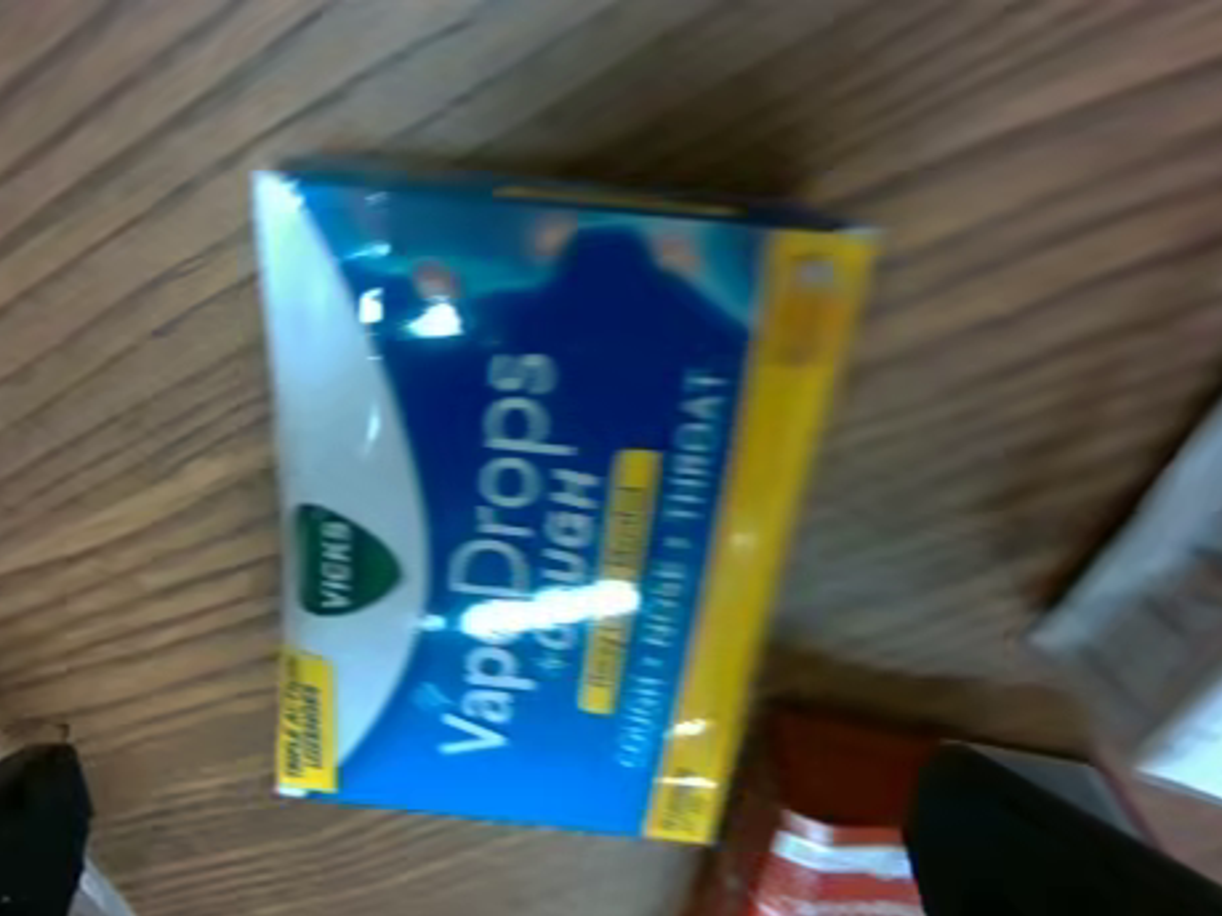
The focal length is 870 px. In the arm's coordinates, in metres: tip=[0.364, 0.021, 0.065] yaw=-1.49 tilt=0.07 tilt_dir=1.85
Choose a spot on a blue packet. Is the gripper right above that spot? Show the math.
Blue packet: pixel (560, 344)
Where the gripper would land: (505, 584)
Error right in the picture ≈ 0.007 m
Error up in the picture ≈ 0.038 m
Picture right, in the arm's axes = (cos(yaw), sin(yaw)) = (cos(-1.49), sin(-1.49)) = (0.081, -0.997)
Picture up, in the arm's axes = (-sin(yaw), cos(yaw)) = (0.997, 0.081)
Move = error right * picture right + error up * picture up = 0.007 * (0.081, -0.997) + 0.038 * (0.997, 0.081) = (0.038, -0.004) m
Target = tip + move = (0.364, 0.021) + (0.038, -0.004) = (0.402, 0.017) m
Length of the move = sqrt(0.038^2 + (-0.004)^2) = 0.038 m
Lined up (within 0.02 m)? 0.038 >= 0.02, so no
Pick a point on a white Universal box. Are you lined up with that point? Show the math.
White Universal box: pixel (1194, 635)
Where the gripper would land: (505, 584)
Error right in the picture ≈ 0.104 m
Error up in the picture ≈ -0.004 m
Picture right, in the arm's axes = (cos(yaw), sin(yaw)) = (cos(-1.49), sin(-1.49)) = (0.081, -0.997)
Picture up, in the arm's axes = (-sin(yaw), cos(yaw)) = (0.997, 0.081)
Move = error right * picture right + error up * picture up = 0.104 * (0.081, -0.997) + (-0.004) * (0.997, 0.081) = (0.004, -0.104) m
Target = tip + move = (0.364, 0.021) + (0.004, -0.104) = (0.368, -0.083) m
Length of the move = sqrt(0.004^2 + (-0.104)^2) = 0.104 m
Lined up (within 0.02 m)? 0.104 >= 0.02, so no
